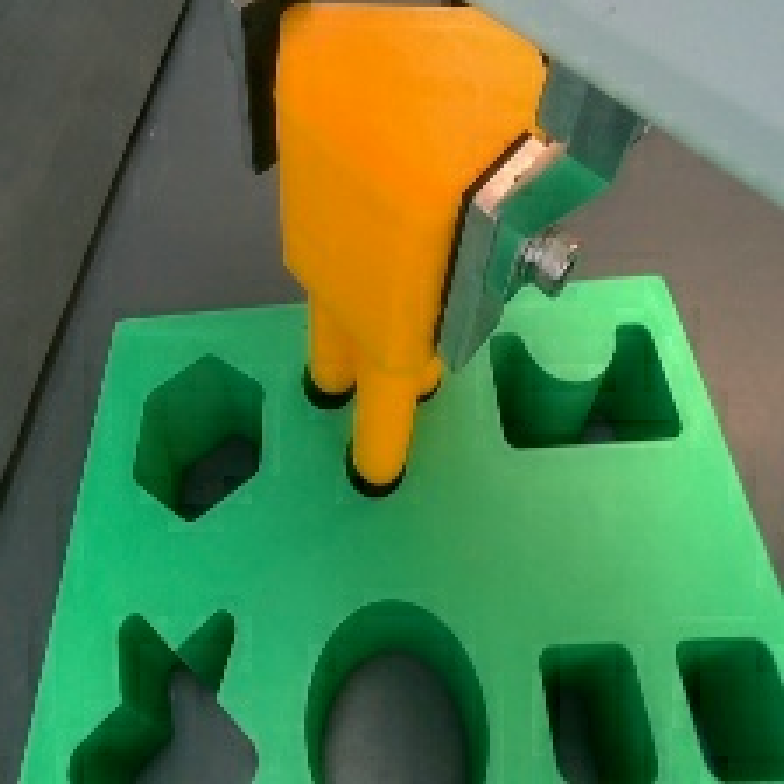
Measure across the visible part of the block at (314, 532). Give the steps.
Physical span: about 22.9 cm
Edges: (71, 532), (757, 532)
Apparent span = 757 - 71 = 686 px
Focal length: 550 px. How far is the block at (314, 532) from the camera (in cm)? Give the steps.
Distance = focal length * physical span / apparent span = 550 * 22.9 / 686 = 18.4 cm
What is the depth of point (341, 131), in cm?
12.2
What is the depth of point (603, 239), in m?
0.296
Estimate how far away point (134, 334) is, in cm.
23.4
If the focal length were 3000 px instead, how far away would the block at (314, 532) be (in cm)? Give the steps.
Distance = focal length * physical span / apparent span = 3000 * 22.9 / 686 = 100.1 cm
